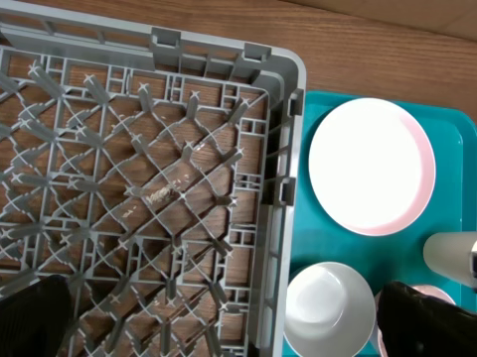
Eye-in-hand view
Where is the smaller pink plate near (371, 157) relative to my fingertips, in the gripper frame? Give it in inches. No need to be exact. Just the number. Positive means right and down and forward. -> +8, +4, +14
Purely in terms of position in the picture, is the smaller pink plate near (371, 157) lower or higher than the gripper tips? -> higher
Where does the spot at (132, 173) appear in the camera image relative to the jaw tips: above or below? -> above
